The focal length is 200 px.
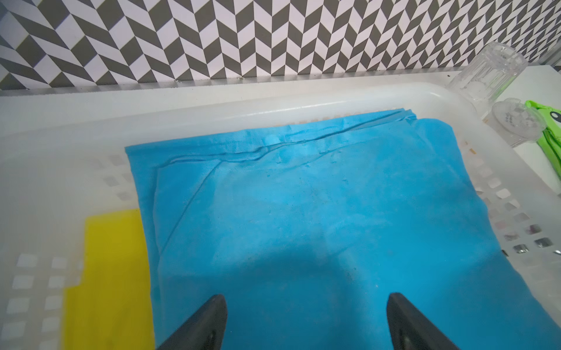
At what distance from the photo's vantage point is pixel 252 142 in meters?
0.16

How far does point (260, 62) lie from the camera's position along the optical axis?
1.056 ft

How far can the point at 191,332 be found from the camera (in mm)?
66

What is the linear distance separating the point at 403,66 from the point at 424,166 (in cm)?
35.8

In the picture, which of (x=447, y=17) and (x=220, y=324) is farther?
(x=447, y=17)

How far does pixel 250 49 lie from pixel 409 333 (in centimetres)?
34.9

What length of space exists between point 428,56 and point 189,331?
0.57 meters

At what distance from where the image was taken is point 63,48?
236mm

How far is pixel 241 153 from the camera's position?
0.502ft

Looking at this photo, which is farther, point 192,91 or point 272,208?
point 192,91

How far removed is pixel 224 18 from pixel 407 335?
0.34 meters

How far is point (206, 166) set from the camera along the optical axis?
14.4 cm

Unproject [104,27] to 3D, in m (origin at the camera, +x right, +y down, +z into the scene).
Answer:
(-0.221, -0.172, 0.234)

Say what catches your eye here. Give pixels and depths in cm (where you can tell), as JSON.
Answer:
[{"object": "clear glass", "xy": [488, 73]}, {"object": "raincoat", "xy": [319, 212], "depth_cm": 14.3}, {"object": "white basket", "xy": [212, 119]}]

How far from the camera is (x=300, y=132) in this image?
0.17 meters

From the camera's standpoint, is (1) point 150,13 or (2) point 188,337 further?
(1) point 150,13

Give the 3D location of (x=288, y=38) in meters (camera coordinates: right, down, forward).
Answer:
(-0.001, -0.208, 0.305)

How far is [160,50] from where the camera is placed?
268 millimetres
